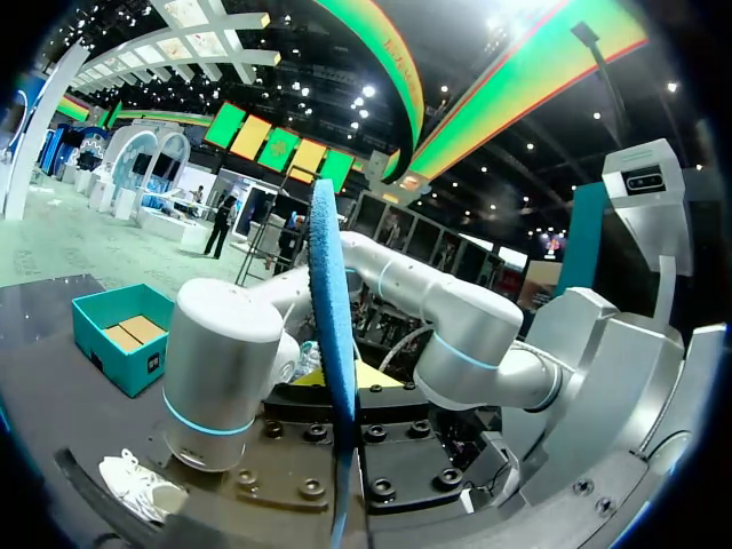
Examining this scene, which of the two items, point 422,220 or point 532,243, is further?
point 532,243

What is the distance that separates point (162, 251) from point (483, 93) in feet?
21.342

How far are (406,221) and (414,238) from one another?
0.620ft

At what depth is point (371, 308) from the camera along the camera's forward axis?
94.41 inches

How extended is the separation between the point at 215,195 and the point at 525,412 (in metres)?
7.147

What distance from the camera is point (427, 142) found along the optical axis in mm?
5161

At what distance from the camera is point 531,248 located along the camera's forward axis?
584.7 cm

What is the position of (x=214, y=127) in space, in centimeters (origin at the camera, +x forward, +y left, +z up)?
(520.9, 415.1, 423.8)

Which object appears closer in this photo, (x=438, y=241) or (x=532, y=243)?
(x=438, y=241)

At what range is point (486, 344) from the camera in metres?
0.280

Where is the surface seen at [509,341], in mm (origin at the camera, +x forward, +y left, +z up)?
(281, -213, -96)

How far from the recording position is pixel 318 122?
628.4 centimetres

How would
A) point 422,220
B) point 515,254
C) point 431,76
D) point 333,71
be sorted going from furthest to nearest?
point 515,254 > point 333,71 > point 431,76 > point 422,220

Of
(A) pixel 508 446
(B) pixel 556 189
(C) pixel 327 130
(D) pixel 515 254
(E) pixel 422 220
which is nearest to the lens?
(A) pixel 508 446

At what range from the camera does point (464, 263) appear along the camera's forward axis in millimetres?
2426

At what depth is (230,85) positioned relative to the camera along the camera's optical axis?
468.3 cm

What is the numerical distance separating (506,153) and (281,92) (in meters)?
6.105

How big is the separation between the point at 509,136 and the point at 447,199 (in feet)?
9.341

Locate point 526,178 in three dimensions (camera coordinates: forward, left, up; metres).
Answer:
(4.890, -4.481, 2.483)

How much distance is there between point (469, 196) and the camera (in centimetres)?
647.5

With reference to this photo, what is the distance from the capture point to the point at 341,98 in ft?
16.094

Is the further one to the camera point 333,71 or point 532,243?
point 532,243

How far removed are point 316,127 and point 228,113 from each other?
2806 millimetres
